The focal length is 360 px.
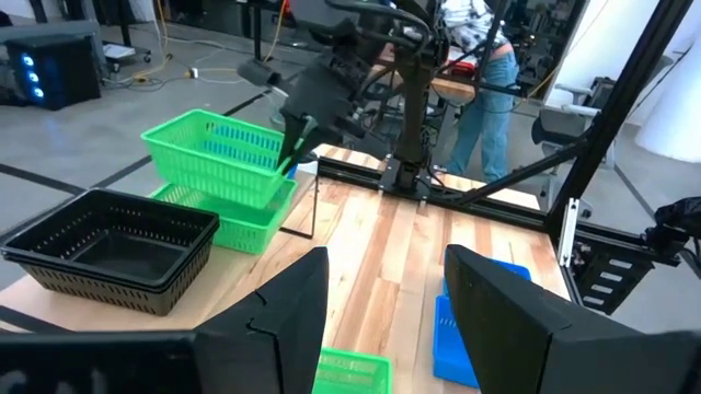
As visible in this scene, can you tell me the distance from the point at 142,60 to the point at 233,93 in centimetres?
120.5

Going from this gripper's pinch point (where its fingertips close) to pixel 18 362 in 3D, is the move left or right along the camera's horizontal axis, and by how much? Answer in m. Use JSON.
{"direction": "left", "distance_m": 0.045}

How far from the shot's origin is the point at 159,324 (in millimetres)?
339

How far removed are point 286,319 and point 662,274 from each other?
2.84 metres

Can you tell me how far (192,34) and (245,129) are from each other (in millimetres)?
5149

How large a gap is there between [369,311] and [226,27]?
5352 millimetres

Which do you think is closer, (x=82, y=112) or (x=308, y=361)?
(x=308, y=361)

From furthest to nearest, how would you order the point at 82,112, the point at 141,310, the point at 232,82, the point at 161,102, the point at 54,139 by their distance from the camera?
1. the point at 232,82
2. the point at 161,102
3. the point at 82,112
4. the point at 54,139
5. the point at 141,310

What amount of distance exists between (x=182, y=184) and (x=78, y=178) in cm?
189.3

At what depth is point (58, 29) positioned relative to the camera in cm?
266.4

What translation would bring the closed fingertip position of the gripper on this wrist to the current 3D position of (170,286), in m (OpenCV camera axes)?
(-0.181, 0.061, 0.218)

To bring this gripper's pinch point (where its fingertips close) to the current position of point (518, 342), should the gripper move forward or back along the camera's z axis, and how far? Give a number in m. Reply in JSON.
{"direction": "back", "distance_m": 0.043}

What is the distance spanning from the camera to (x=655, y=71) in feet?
2.05

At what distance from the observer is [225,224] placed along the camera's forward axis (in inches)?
16.04

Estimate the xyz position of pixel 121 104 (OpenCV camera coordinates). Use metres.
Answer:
(-1.821, -0.749, 2.745)

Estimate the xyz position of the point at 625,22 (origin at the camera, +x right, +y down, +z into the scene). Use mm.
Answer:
(2267, -1484, 2925)

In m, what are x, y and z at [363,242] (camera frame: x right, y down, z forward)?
(0.018, 0.085, 0.715)

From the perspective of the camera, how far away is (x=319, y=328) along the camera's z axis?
0.296 ft

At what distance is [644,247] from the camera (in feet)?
2.66

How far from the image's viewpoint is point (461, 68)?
2126 millimetres

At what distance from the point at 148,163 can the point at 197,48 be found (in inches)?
111.66

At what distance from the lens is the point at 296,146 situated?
0.41 m

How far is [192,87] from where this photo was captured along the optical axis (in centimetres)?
326.9

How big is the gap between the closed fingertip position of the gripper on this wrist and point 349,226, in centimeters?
64.5

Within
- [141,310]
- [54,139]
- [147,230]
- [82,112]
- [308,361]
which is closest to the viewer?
[308,361]

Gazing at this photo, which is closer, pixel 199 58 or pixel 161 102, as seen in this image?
pixel 161 102

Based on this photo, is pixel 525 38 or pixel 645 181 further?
pixel 645 181
